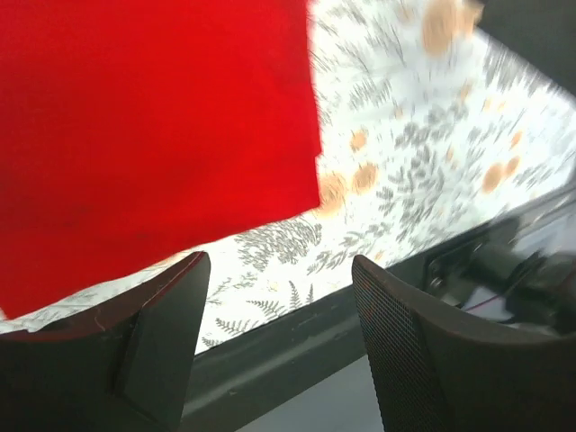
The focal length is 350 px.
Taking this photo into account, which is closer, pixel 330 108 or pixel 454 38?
pixel 330 108

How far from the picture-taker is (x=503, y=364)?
0.153 feet

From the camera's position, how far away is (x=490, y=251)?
0.453 metres

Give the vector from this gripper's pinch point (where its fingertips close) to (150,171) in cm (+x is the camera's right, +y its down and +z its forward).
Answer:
(-7.5, -4.6, 5.7)

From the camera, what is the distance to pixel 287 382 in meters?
0.376

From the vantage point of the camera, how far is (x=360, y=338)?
0.415 m

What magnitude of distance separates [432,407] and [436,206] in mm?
360

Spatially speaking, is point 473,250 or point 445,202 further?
point 473,250

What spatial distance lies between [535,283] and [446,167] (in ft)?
0.532

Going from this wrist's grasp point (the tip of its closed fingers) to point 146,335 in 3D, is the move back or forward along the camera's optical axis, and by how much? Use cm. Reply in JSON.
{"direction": "back", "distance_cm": 6.6}

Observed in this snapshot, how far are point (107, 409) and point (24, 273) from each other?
16.4cm

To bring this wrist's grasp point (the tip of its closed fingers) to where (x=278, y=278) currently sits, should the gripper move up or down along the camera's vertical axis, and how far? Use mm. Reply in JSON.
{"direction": "down", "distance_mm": 34}

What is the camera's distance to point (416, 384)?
77mm

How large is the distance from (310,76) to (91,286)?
20.0 cm

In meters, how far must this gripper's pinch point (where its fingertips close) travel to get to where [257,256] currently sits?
0.141

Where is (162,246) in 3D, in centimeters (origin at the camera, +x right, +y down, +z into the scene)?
(-7.6, 1.7, 22.7)

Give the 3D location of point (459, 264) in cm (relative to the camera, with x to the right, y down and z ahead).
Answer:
(23.6, 5.9, 46.3)

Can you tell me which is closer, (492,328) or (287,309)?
(492,328)

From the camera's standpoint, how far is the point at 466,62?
0.331 meters

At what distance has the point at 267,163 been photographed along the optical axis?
0.802 feet

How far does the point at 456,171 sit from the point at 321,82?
21.7 centimetres

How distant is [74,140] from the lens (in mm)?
180

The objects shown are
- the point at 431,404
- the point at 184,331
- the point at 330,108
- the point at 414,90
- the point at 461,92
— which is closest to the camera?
the point at 431,404

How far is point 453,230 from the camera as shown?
0.435 metres

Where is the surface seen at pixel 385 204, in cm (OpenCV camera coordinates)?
(10.3, -1.4, 34.8)

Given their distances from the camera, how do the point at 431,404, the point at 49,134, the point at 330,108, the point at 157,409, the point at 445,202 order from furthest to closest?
the point at 445,202 → the point at 330,108 → the point at 49,134 → the point at 157,409 → the point at 431,404
